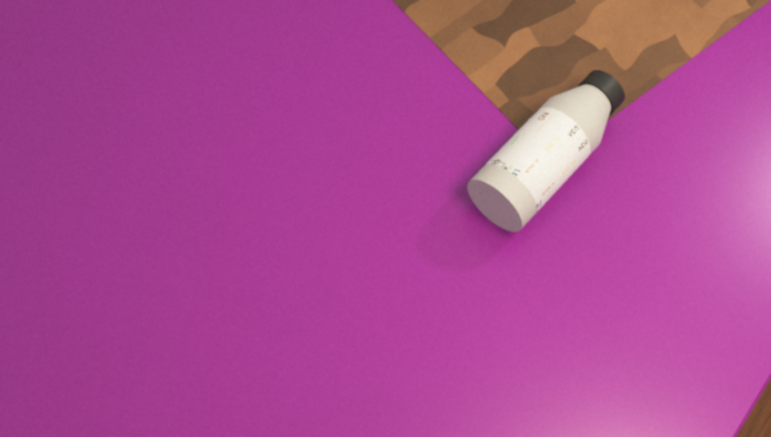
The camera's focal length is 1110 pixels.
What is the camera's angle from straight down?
26°
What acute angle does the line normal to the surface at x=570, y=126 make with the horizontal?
76°
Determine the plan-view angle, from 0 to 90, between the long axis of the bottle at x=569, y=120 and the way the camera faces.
41°
